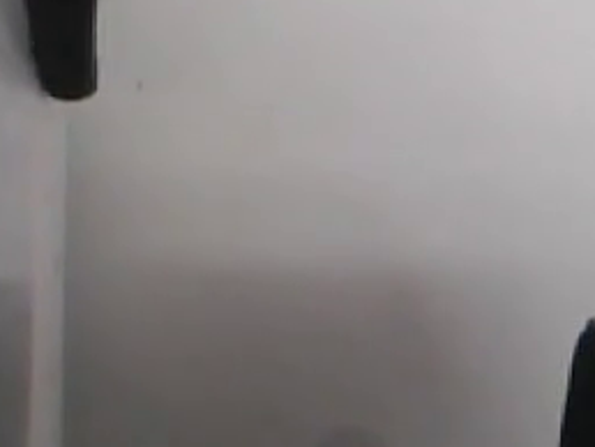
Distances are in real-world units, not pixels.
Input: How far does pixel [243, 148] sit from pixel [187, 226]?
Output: Straight line: 0.013 metres.
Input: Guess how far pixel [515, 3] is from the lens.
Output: I'd estimate 0.164 metres.
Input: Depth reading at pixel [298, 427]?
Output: The camera is 0.146 metres from pixel [298, 427].
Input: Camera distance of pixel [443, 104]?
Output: Somewhere near 0.159 metres.
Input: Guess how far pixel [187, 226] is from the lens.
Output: That's 0.151 metres.
